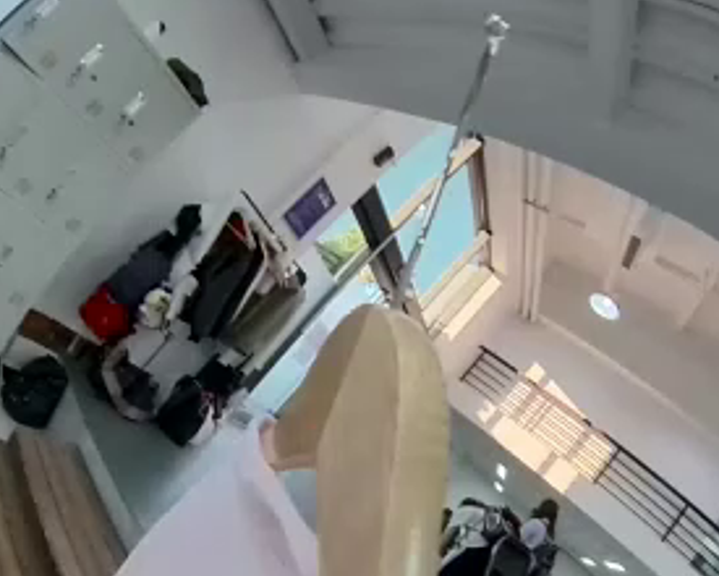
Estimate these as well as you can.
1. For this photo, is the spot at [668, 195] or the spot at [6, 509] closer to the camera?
spot at [6, 509]
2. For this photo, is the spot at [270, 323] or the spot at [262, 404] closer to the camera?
spot at [270, 323]
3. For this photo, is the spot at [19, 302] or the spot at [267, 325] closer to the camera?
spot at [19, 302]
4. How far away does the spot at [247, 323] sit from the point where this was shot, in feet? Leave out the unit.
8.3
